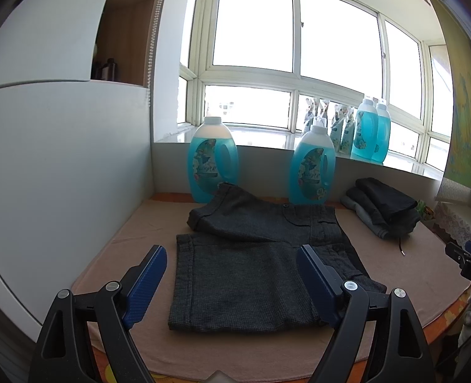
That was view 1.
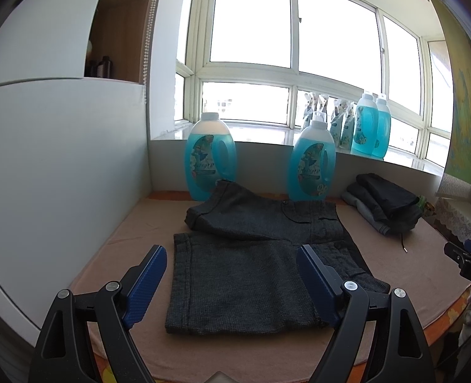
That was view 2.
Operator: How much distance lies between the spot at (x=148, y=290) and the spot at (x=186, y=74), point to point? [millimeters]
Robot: 1306
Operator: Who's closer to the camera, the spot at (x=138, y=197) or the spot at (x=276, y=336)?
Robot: spot at (x=276, y=336)
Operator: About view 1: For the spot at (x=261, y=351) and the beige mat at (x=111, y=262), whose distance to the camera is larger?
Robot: beige mat at (x=111, y=262)
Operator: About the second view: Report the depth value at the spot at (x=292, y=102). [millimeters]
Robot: 1243
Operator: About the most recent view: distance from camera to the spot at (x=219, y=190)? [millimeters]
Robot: 556
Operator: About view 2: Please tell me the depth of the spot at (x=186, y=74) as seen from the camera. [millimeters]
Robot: 1057
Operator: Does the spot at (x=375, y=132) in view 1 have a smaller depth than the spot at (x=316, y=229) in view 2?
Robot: no
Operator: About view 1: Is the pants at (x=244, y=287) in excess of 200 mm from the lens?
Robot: yes
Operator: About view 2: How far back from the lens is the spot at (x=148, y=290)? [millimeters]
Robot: 79
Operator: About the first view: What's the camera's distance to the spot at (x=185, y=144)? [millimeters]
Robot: 636
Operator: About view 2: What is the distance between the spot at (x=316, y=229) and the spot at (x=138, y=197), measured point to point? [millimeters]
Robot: 546
